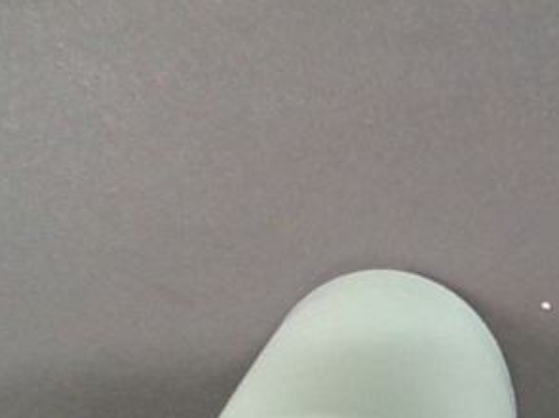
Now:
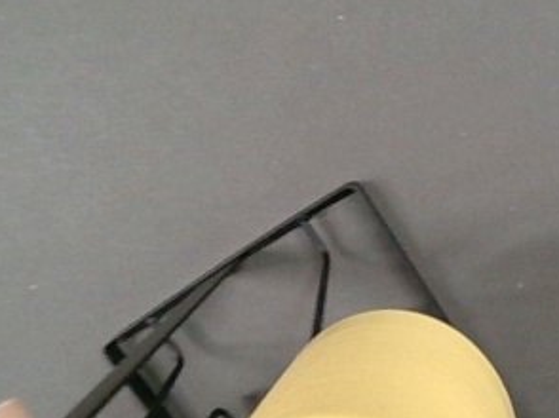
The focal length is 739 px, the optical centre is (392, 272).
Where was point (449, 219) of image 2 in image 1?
out of view
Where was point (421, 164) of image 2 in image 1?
out of view
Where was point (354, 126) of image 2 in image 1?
out of view
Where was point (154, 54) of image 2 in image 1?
out of view
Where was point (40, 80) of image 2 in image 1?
out of view
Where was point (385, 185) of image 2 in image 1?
out of view
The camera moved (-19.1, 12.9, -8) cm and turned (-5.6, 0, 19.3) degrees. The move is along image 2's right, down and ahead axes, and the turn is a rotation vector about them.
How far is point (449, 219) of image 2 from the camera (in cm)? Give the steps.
Same point in image 1: out of view, so can't triangulate
Depth by eye ≈ 30.3 cm
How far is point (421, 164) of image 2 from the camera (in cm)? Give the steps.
Same point in image 1: out of view, so can't triangulate
Depth by eye ≈ 29.8 cm
